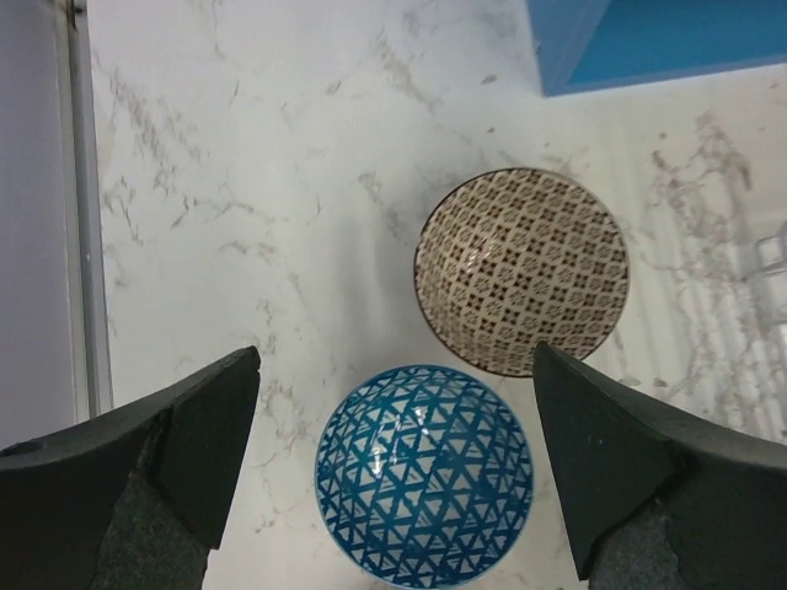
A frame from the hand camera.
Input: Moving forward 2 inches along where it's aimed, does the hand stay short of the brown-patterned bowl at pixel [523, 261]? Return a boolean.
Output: True
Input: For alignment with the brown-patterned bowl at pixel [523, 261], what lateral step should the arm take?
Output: Right: 8.1 centimeters
